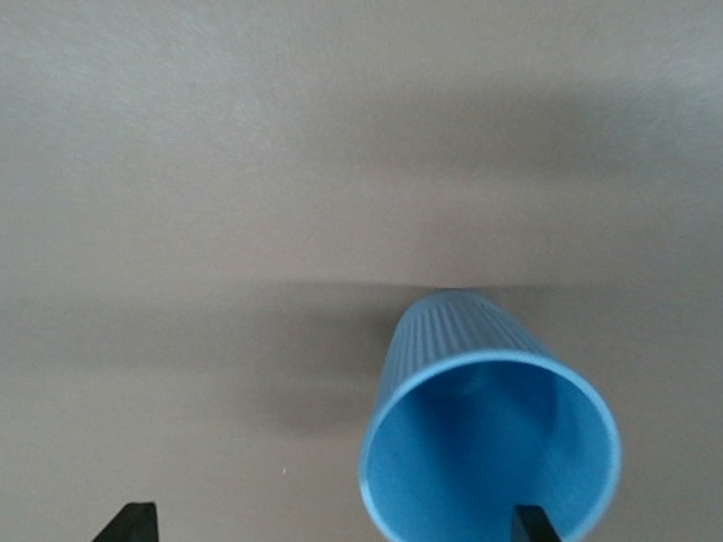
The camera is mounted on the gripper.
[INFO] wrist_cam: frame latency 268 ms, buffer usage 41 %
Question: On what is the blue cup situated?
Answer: On a plain greyish-beige surface

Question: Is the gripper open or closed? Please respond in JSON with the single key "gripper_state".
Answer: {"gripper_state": "open"}

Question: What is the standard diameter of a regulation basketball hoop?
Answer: A regulation basketball hoop has an inside diameter of 18 inches, or approximately 46 centimetres.

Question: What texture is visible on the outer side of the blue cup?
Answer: The outer side of the cup has narrow ridges running along its length.

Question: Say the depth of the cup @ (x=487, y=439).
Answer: I'd say 0.251 m.

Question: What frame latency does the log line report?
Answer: The log line reports a frame latency of 268 ms.

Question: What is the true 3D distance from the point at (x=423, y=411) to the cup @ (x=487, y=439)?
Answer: That's roughly 0.034 m.

